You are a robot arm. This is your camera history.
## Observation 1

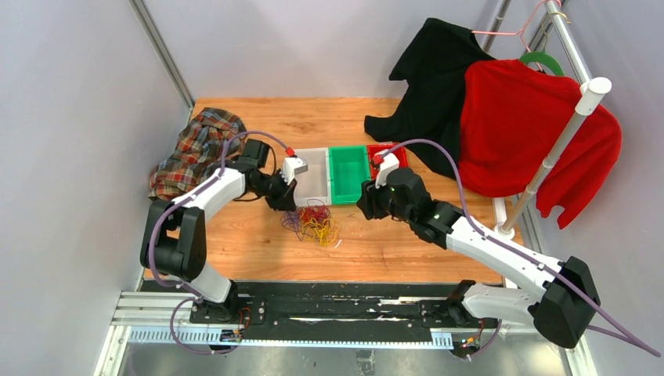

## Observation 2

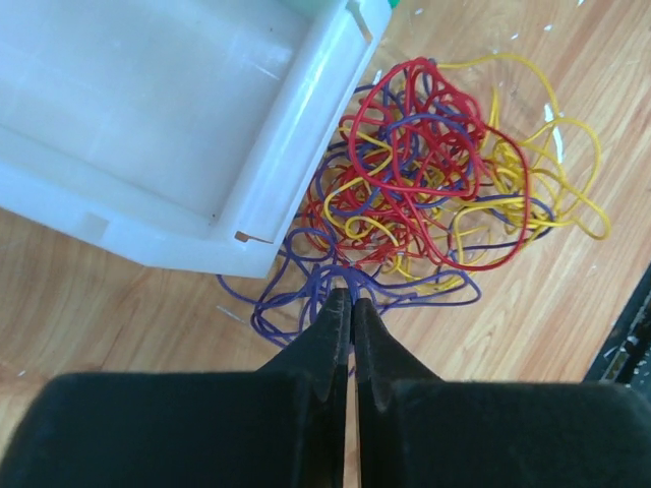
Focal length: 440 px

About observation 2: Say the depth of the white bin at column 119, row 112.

18.6 cm

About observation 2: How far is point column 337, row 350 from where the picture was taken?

9.4 cm

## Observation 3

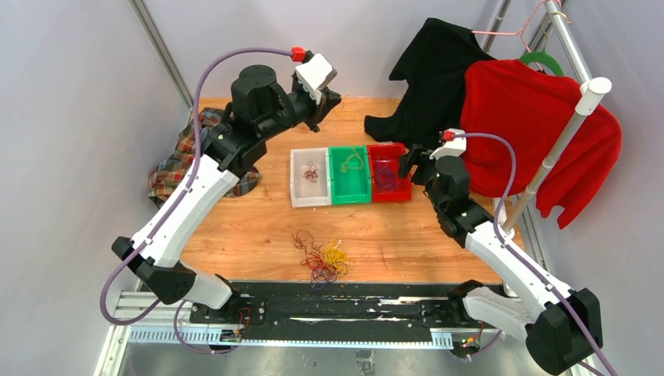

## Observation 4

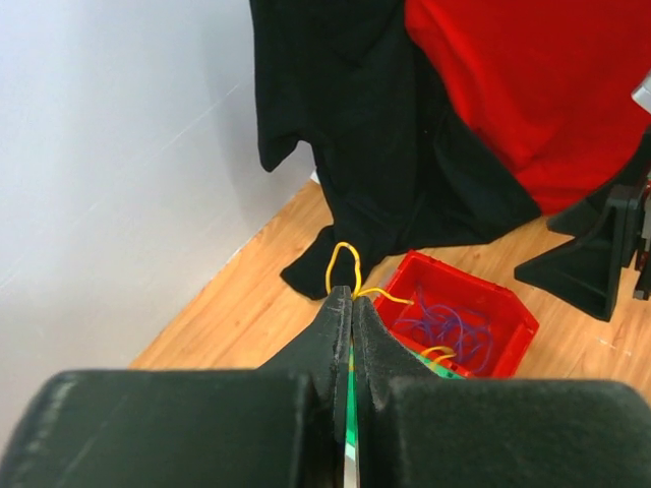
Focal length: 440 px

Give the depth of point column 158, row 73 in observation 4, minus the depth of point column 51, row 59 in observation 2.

34.6 cm

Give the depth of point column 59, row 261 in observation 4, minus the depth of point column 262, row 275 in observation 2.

36.0 cm

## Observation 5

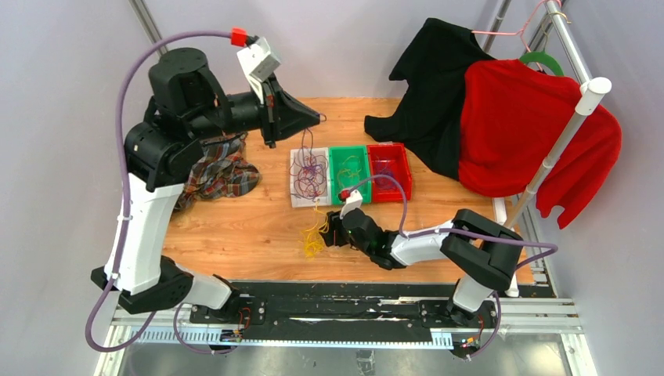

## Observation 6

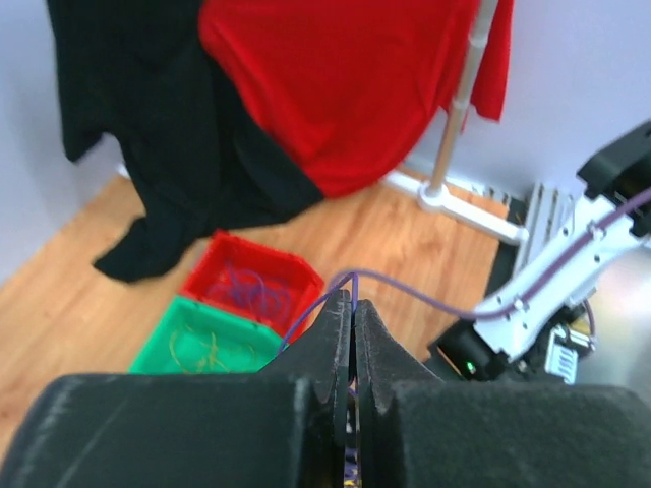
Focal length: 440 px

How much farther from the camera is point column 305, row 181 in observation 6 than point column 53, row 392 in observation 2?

72.9 cm

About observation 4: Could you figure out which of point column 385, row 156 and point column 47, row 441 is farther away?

Point column 385, row 156

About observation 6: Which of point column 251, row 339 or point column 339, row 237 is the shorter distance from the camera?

Point column 251, row 339

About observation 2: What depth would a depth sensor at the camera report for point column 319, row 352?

9.2 cm

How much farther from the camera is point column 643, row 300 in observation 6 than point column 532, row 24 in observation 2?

50.7 cm

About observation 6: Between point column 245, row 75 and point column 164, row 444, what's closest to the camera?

Point column 164, row 444

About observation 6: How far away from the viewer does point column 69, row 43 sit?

51.2 cm

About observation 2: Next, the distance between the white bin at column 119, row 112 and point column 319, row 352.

14.7 cm

